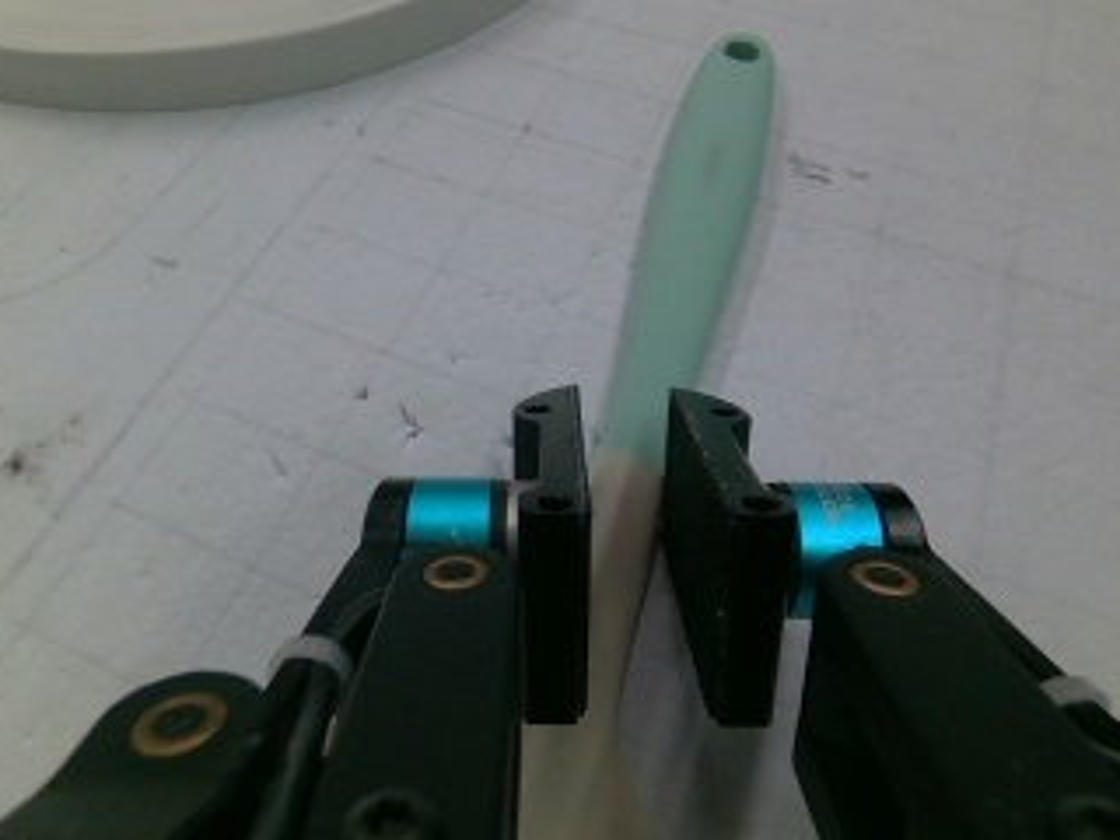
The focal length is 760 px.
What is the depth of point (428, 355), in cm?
12.6
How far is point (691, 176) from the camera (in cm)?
14.0
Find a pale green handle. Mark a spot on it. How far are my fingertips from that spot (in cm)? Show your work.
Where the fingertips would meet: at (614, 470), depth ~ 11.4 cm
Pale green handle: at (705, 183), depth ~ 13.8 cm
Ahead = object depth - fingertip depth = 13.8 - 11.4 = 2.4 cm
Right of the fingertips ~ 1.9 cm
Down from the fingertips ~ -5.1 cm
Distance = sqrt(ahead**2 + right**2 + down**2) = sqrt(2.4**2 + 1.9**2 + (-5.1)**2) = 5.9 cm
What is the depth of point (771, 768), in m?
0.096
